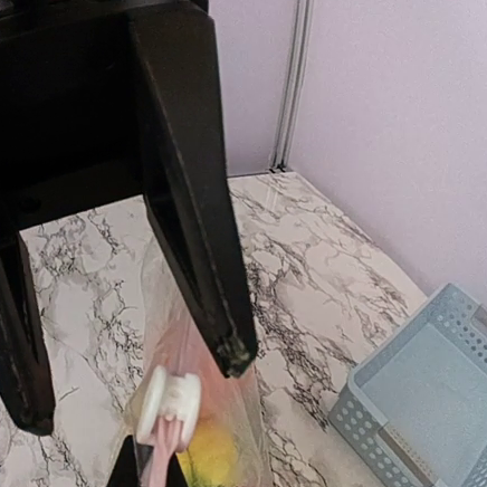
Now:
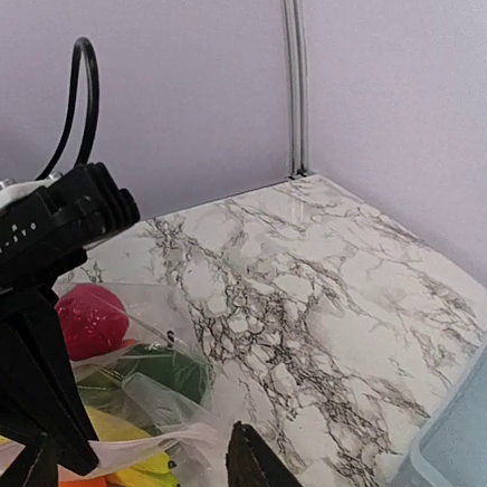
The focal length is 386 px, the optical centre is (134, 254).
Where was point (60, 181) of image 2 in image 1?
moved
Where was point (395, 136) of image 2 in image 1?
[367, 155]
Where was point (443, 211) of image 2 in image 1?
[395, 222]
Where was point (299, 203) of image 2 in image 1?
[277, 194]
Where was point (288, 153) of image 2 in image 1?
[272, 148]
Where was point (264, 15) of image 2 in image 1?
[276, 29]
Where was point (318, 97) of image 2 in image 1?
[308, 108]
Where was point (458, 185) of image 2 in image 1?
[410, 205]
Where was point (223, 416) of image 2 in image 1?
hidden
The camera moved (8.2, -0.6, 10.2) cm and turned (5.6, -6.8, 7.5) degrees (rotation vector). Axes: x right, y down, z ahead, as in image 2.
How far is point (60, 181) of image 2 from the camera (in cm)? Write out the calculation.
Same point in image 1: it moved, so can't triangulate
Depth by eye: about 11.2 cm
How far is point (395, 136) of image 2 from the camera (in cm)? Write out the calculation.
Same point in image 1: (367, 155)
Lens distortion: too large to triangulate
Depth by eye: about 48.9 cm
